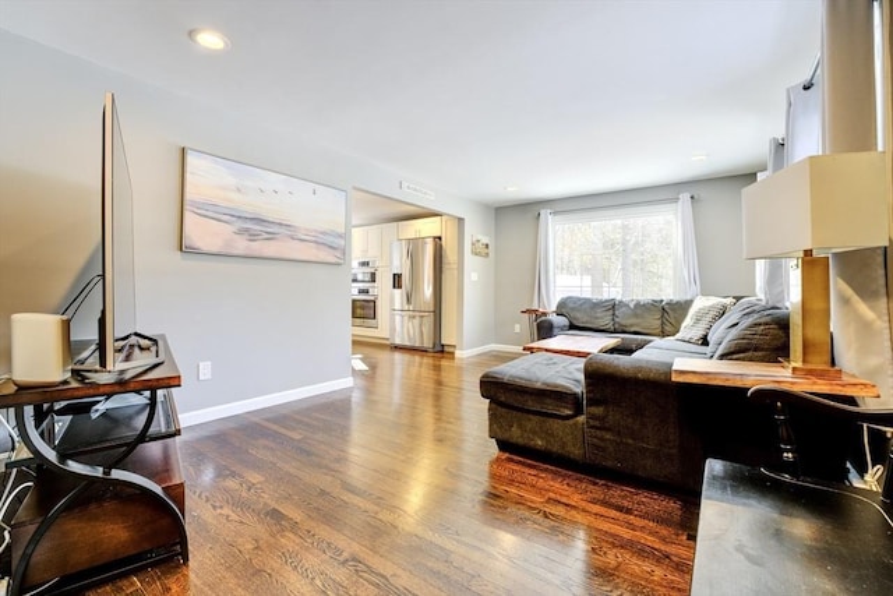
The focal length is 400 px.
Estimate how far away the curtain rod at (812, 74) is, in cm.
214.5
